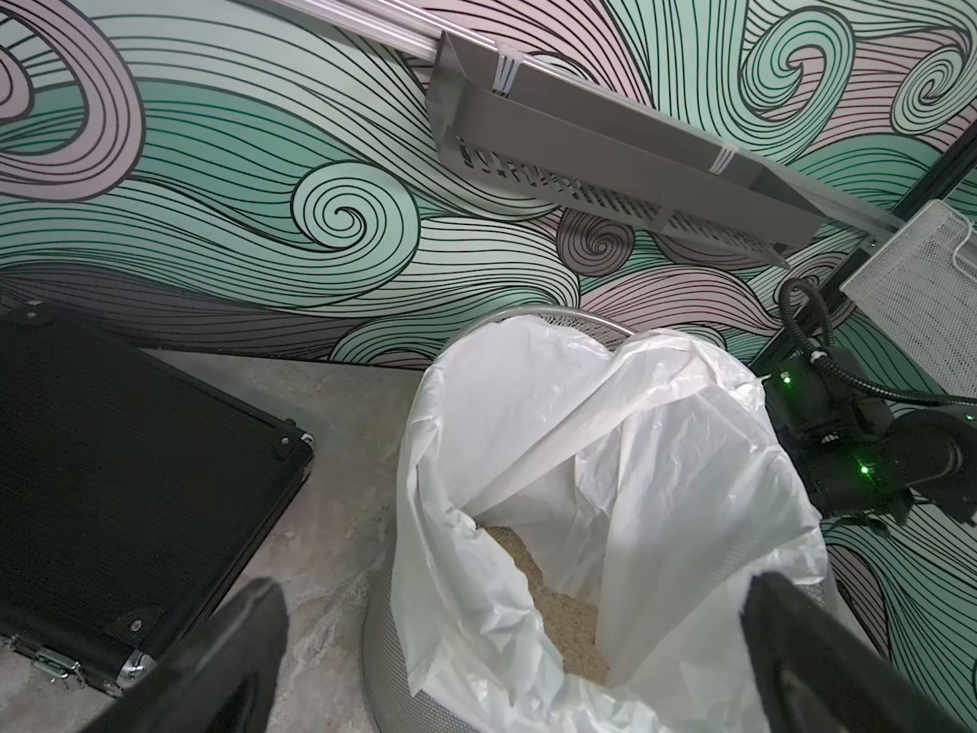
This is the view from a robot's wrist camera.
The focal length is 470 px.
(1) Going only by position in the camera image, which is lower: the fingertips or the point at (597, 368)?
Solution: The fingertips
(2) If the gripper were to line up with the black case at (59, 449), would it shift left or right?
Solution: Left
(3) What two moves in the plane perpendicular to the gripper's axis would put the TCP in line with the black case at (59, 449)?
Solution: 0.356 m to the left, 0.157 m down
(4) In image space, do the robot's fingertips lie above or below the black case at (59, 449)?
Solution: Below
